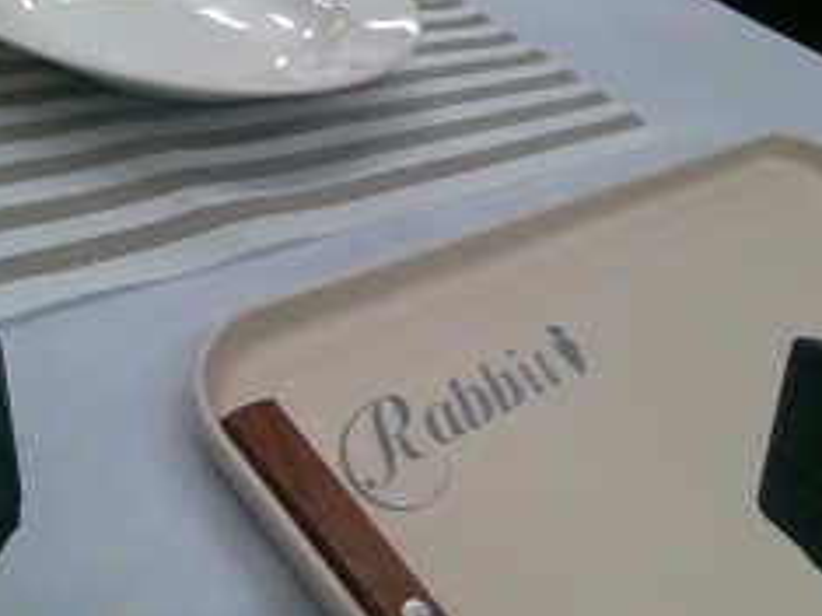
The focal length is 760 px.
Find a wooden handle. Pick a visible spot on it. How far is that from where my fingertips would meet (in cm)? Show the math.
Where the fingertips would meet: pixel (375, 363), depth ≈ 11.2 cm
Wooden handle: pixel (390, 596), depth ≈ 15.2 cm
Forward = object depth − fingertip depth = 15.2 − 11.2 = 4.0 cm
Right of the fingertips ≈ 0.7 cm
Down from the fingertips ≈ 4.7 cm
Distance = √(forward² + right² + down²) = √(4.0² + 0.7² + 4.7²) = 6.2 cm
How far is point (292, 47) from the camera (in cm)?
33.7
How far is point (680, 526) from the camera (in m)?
0.20
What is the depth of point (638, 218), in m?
0.31
